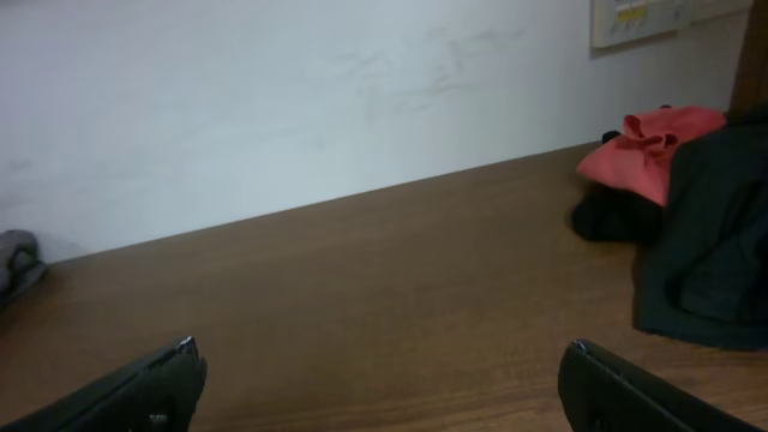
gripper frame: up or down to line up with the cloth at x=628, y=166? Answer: down
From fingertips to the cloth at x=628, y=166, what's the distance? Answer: 17.7 in
